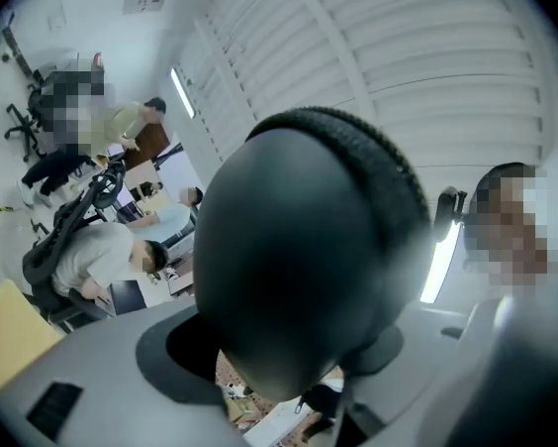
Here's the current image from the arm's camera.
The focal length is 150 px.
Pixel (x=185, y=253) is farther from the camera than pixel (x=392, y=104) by 5.59 meters.
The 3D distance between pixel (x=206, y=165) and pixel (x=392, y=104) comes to 3.80 meters.
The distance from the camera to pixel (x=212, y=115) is 2.52 meters.
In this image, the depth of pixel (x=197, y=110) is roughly 2.70 meters.
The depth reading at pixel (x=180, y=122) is 3.00 meters.
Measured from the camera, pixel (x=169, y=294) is 3.51 meters away.
